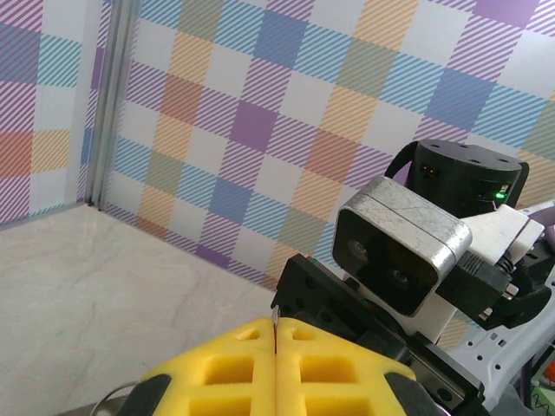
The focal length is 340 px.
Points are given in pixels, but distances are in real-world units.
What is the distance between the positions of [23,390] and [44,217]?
1.424 feet

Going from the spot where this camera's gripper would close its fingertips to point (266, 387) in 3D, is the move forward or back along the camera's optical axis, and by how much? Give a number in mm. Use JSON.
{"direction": "back", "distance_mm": 33}

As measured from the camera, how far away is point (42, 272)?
0.547m

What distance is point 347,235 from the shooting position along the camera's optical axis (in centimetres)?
14.2

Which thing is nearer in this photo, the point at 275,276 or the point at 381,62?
the point at 381,62

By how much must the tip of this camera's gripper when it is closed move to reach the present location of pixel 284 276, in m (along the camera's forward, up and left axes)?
(0.085, 0.000, -0.006)

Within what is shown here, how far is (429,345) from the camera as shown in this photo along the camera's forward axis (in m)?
0.157

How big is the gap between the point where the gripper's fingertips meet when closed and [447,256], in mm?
65

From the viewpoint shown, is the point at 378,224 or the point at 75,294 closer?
the point at 378,224

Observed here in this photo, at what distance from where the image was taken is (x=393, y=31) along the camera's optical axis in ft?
1.992

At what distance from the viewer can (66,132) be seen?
2.343 ft

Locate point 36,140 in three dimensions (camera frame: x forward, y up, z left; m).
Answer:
(0.656, 0.133, 0.459)

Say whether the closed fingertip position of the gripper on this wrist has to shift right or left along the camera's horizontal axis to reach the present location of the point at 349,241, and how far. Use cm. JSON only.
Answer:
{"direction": "right", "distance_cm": 3.2}

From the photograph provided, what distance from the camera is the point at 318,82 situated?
2.177ft

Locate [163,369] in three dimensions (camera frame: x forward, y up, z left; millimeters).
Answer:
(66, -31, 21)

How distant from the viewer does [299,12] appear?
64.0 centimetres

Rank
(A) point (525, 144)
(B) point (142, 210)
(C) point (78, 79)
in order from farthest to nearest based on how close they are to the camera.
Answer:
1. (B) point (142, 210)
2. (C) point (78, 79)
3. (A) point (525, 144)

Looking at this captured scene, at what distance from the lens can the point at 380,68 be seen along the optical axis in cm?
62.8

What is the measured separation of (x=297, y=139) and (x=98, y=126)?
46.2 centimetres

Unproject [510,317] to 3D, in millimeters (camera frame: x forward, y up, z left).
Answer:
(233, -75, -164)

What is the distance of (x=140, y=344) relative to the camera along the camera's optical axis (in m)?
0.482

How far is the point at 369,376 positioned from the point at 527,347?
17.00 inches

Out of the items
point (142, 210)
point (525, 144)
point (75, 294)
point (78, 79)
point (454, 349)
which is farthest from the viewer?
point (142, 210)

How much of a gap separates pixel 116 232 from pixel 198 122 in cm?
29.6

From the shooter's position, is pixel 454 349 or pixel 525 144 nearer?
pixel 454 349

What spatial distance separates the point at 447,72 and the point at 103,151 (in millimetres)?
747

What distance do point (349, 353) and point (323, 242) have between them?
0.679 meters
